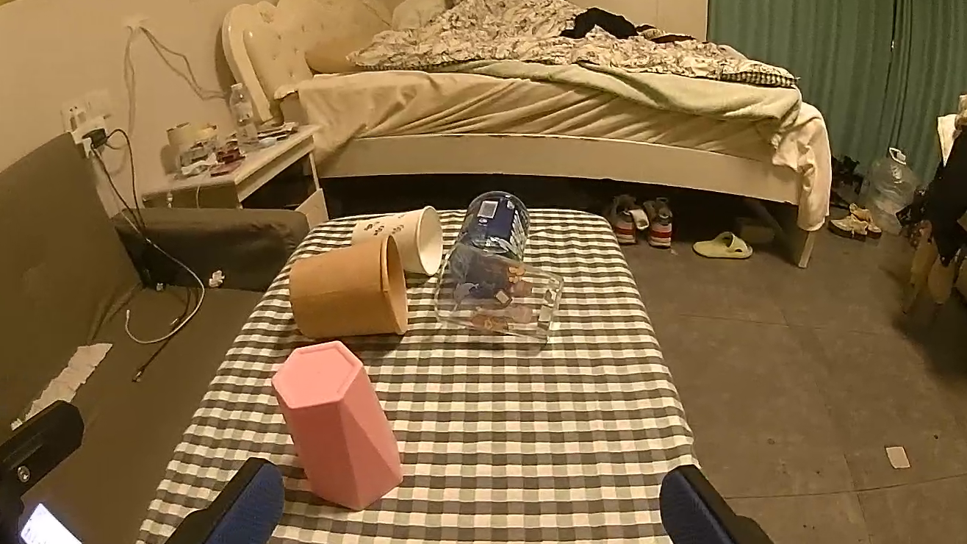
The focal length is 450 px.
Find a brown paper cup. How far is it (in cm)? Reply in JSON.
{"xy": [345, 292], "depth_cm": 35.0}
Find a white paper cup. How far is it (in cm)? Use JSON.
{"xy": [414, 232], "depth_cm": 43.0}
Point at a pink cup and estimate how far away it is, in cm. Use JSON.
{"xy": [345, 442], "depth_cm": 23.5}
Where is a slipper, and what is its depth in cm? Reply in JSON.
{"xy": [724, 245], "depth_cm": 144.8}
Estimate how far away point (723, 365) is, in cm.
103.8
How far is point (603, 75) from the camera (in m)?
1.189
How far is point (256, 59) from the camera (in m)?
1.260
